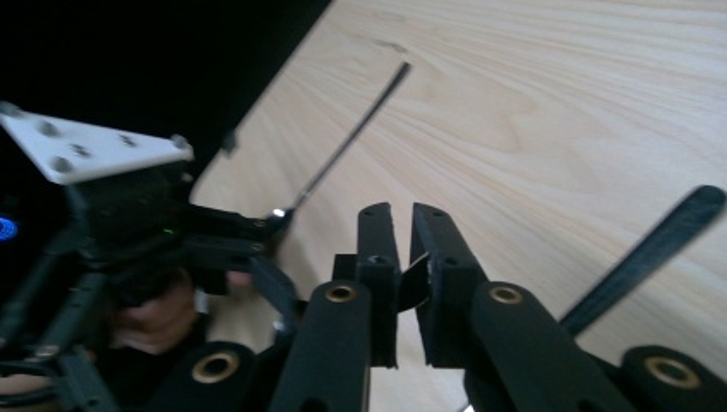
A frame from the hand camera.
how far the thin dark utensil at [366, 121] from the surface at [419, 172] Answer: About 3.1 inches, straight-line.
camera to the thin dark utensil at [366, 121] distance pls Answer: Estimated at 10.7 inches.
Let me check the distance from the surface at [151, 244] to the surface at [21, 124]. Answer: approx 3.3 inches
distance camera the surface at [21, 124] Answer: Depth: 7.2 inches.
How far does the surface at [552, 167] lie from the point of view of this shot? Answer: Maybe 6.2 inches.
Estimate depth: the surface at [208, 203]. Answer: About 16.3 inches from the camera.
Which is closer: the surface at [105, 170], the surface at [419, 172]? Answer: The surface at [105, 170] is in front.
What is the distance between the camera and the surface at [64, 124]? Answer: I'd estimate 7.6 inches.
